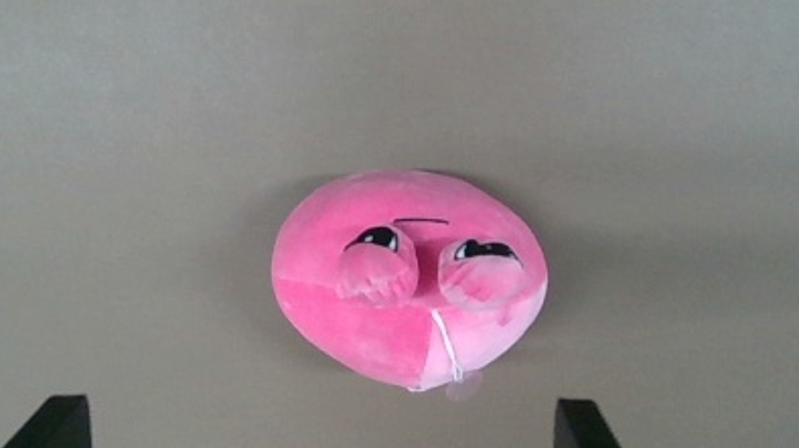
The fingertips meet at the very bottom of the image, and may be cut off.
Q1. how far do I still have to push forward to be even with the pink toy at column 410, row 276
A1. Approximately 27.5 cm

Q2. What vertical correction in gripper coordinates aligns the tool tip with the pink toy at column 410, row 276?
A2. 3.4 cm down

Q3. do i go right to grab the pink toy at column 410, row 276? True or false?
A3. True

